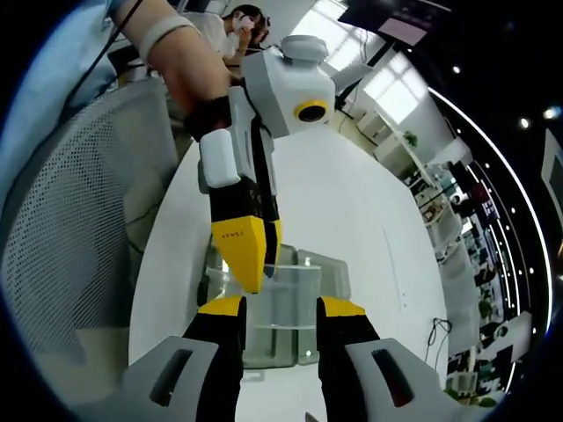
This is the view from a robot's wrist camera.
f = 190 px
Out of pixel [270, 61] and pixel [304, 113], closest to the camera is pixel [270, 61].
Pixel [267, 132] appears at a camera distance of 15.9 centimeters.
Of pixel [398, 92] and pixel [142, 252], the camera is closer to pixel [142, 252].
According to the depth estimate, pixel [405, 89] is 325.6 centimeters from the camera.
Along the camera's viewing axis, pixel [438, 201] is 272.0 centimeters out.
